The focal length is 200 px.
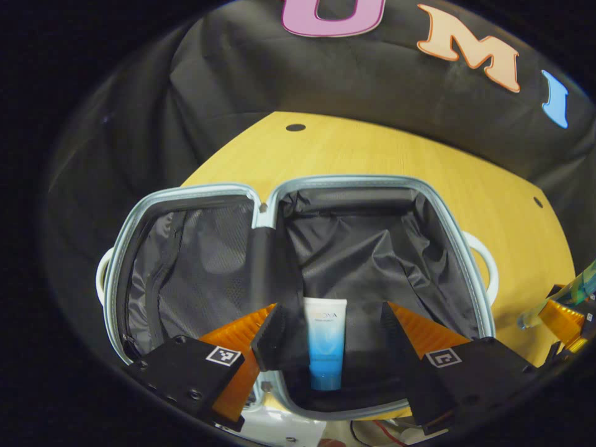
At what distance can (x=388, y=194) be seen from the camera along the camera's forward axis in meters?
0.259

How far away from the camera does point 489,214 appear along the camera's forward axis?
281 millimetres

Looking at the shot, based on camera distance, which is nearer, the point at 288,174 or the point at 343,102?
the point at 288,174

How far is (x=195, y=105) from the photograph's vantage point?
0.568 meters

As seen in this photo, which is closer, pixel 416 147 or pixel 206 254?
pixel 206 254

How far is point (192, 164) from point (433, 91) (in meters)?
0.935

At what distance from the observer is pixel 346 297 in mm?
217

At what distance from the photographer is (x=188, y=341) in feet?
0.238

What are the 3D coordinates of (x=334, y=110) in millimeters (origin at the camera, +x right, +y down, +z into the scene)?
(96, -401, 519)

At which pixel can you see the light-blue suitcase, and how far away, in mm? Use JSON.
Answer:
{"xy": [342, 180], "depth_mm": 255}

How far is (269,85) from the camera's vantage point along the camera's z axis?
1.630 ft

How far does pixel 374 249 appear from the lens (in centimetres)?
25.5

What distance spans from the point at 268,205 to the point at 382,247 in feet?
0.544

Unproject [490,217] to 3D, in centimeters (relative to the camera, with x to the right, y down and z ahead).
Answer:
(40.7, -1.8, 27.6)

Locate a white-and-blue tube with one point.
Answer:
[326,341]

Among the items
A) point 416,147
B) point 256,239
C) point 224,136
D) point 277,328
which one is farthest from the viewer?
point 224,136

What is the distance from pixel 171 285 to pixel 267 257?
0.145 m

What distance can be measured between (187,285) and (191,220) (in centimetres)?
10.0

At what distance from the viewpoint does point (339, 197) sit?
0.268m
